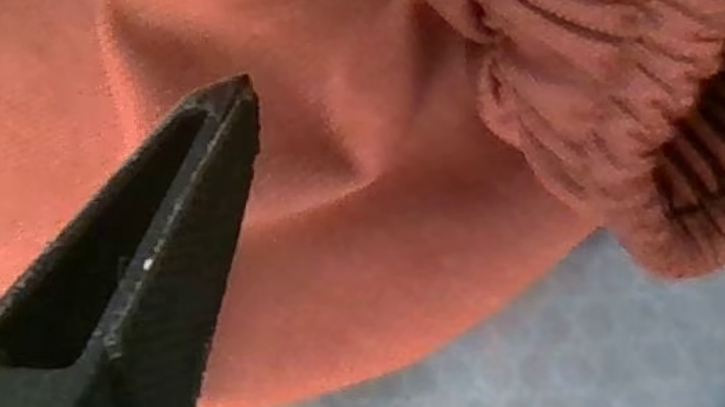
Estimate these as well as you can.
[INFO] distance camera to the point at (638,287) (centimetres): 14.5
[INFO] d(the point at (153,386), the point at (13,209)) (centimetres): 9.6
[INFO] the point at (352,375) observed depth (centimetres): 15.1
[INFO] deeper of the point at (153,386) and the point at (724,391): point at (724,391)
[INFO] the point at (13,209) depth from viewpoint (centimetres): 17.4
